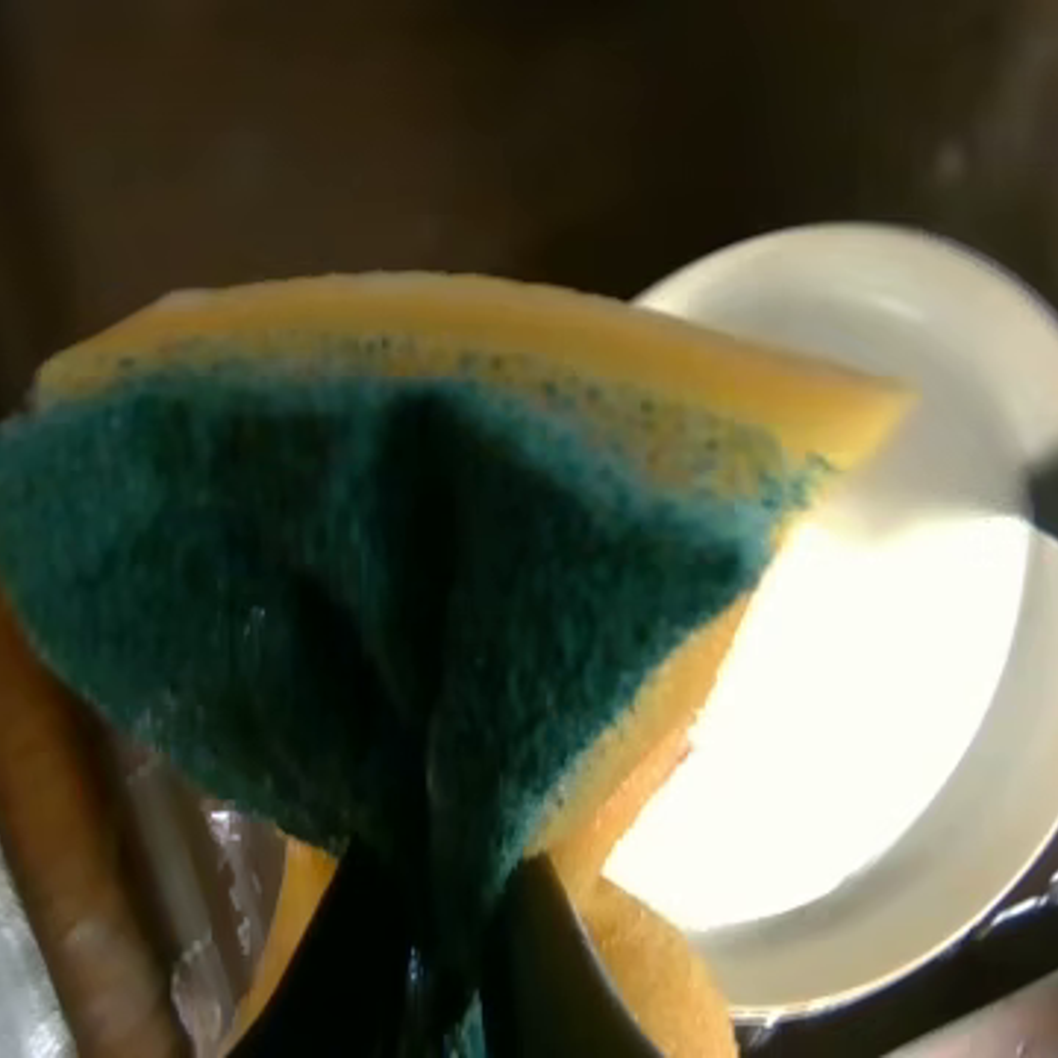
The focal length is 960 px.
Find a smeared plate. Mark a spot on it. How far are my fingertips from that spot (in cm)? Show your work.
Where the fingertips would meet: pixel (447, 869), depth ≈ 9.5 cm
Smeared plate: pixel (859, 806), depth ≈ 25.3 cm
Forward = object depth − fingertip depth = 25.3 − 9.5 = 15.8 cm
Right of the fingertips ≈ 10.8 cm
Down from the fingertips ≈ 3.9 cm
Straight-line distance = √(forward² + right² + down²) = √(15.8² + 10.8² + 3.9²) = 19.5 cm
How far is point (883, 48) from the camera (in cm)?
22.7
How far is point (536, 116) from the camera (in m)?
0.20
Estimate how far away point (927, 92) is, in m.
0.23
